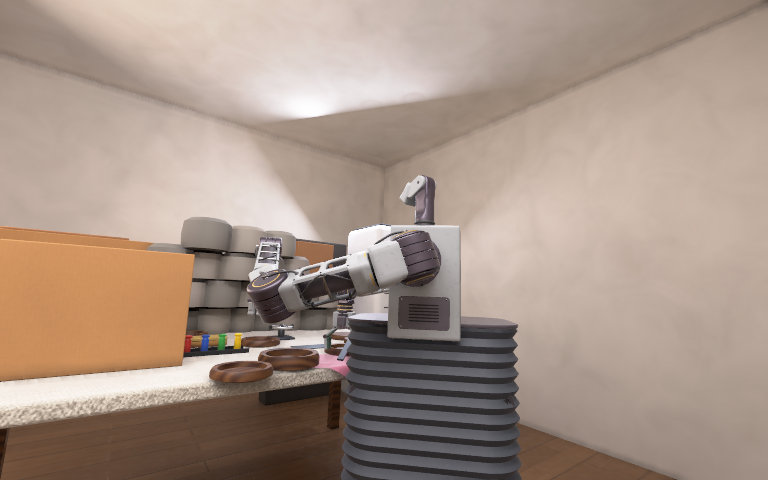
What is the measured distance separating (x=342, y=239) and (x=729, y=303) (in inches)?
132.90

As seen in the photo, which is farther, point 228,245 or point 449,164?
point 449,164

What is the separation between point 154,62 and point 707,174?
152.10 inches

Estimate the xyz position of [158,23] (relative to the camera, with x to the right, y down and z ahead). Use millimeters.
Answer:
(-1473, -1415, 2246)

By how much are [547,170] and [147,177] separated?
347.9 centimetres

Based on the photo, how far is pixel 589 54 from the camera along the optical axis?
7.849 feet

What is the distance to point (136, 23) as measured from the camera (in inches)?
88.67

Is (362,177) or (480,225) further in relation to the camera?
(362,177)

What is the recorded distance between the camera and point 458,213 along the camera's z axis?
3575mm

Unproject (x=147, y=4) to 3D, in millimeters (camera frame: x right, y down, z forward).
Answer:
(-1442, -1436, 2096)

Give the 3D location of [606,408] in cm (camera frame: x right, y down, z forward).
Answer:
(150.0, 113.6, 231.7)

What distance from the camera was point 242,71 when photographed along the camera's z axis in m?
2.716

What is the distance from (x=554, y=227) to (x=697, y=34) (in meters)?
1.462

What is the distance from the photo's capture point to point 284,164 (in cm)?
386.7

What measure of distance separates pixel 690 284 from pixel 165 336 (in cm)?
270.6

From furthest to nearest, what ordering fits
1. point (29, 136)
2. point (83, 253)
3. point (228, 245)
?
point (29, 136), point (228, 245), point (83, 253)

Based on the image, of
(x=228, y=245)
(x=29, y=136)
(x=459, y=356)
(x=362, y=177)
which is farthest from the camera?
(x=362, y=177)

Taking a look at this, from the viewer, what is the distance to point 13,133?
101.98 inches

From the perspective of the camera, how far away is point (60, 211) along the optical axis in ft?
8.876

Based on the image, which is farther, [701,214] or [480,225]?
[480,225]

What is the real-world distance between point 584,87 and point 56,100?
13.762 feet

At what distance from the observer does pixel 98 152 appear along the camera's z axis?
9.460 feet

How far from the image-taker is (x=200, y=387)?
0.955m
